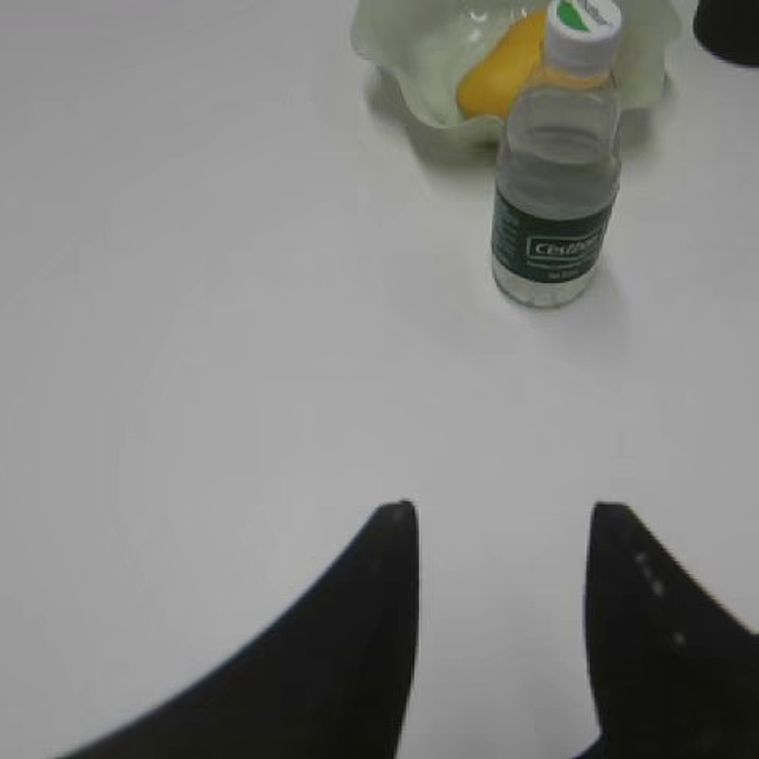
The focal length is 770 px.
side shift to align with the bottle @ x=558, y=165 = right: 3.0 centimeters
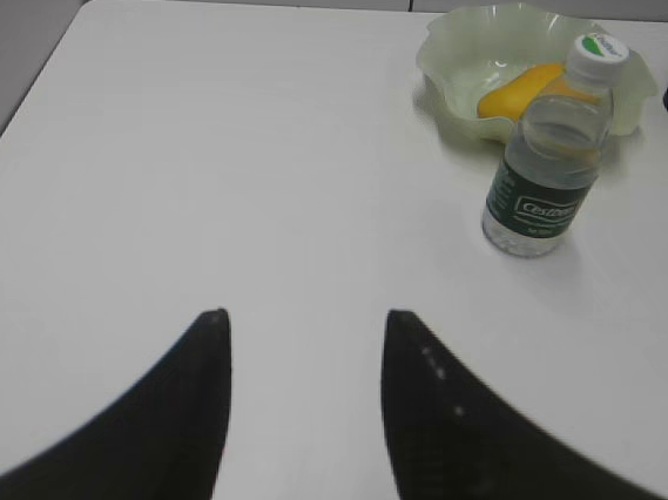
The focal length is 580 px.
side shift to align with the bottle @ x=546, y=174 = right: 16.5 centimeters
